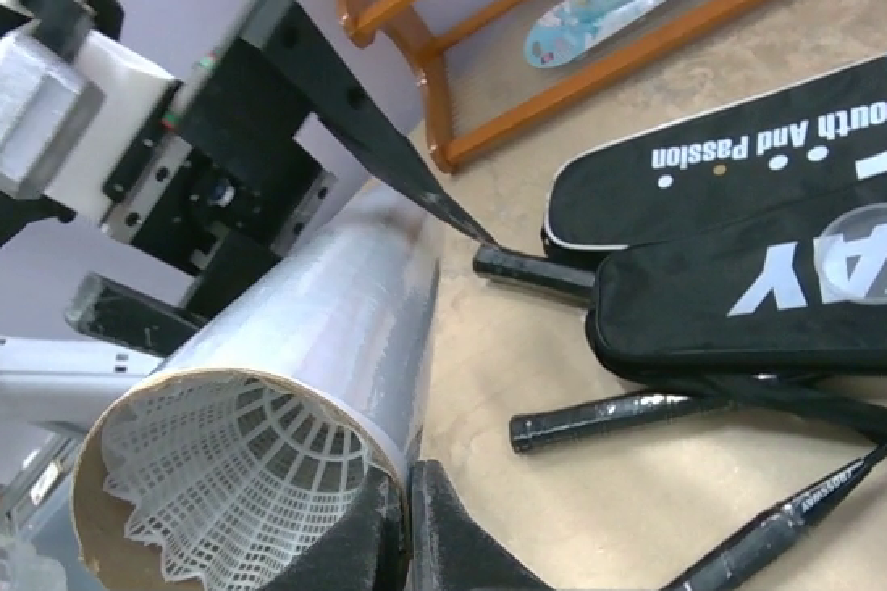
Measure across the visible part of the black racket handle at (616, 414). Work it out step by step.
Actual size ≈ 14.0 cm
Edges: (509, 436), (713, 395)
Apparent size = √((713 - 509)² + (436 - 395)²) = 208 px
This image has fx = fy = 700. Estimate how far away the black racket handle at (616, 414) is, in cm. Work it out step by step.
Distance from the camera = focal length × actual size / apparent size = 700 × 14.0 / 208 = 47.1 cm
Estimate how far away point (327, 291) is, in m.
0.162
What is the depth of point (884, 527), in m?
0.380
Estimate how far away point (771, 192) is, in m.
0.477
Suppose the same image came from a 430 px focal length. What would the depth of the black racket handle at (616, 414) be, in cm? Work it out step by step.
Distance from the camera = focal length × actual size / apparent size = 430 × 14.0 / 208 = 28.9 cm
